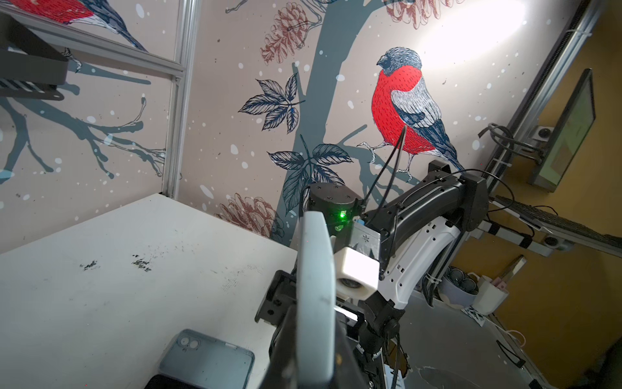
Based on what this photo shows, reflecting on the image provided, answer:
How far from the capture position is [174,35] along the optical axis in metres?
0.668

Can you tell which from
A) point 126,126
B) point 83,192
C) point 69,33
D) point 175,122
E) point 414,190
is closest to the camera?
point 414,190

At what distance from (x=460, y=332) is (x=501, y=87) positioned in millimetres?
674

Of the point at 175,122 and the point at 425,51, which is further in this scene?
the point at 175,122

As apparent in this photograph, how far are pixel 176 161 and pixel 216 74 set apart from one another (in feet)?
1.103

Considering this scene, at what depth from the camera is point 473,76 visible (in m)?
0.594

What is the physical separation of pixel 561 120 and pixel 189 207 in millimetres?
1028

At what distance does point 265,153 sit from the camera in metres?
0.750

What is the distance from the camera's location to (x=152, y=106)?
0.680m

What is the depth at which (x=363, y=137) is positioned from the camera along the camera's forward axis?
0.676 metres

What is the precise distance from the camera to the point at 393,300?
0.435 m

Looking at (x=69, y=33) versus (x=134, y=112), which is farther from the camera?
(x=134, y=112)

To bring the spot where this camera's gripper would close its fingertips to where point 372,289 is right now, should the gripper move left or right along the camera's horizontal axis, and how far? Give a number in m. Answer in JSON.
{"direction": "right", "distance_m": 0.051}

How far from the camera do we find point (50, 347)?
340mm

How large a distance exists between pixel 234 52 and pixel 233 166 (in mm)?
341

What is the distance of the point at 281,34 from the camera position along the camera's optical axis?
25.07 inches

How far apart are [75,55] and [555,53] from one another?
44.48 inches

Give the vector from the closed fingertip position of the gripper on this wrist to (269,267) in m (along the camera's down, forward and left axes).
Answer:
(0.166, 0.557, 0.119)

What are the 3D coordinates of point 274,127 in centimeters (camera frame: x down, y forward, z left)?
(-19.1, 71.7, 11.4)

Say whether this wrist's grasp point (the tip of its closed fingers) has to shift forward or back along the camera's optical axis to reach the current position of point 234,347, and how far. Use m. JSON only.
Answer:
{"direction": "forward", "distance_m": 0.332}

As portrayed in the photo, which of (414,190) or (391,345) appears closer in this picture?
(414,190)

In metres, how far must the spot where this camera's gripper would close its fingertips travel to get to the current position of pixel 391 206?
0.307

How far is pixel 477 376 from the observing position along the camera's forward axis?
0.547 metres

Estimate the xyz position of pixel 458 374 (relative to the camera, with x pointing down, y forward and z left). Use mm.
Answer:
(421, 532, -361)

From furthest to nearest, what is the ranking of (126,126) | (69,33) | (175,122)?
(175,122)
(126,126)
(69,33)

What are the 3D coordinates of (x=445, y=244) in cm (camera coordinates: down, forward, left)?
(9.7, 41.6, -25.9)

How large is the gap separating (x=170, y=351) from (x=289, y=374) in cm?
46.0
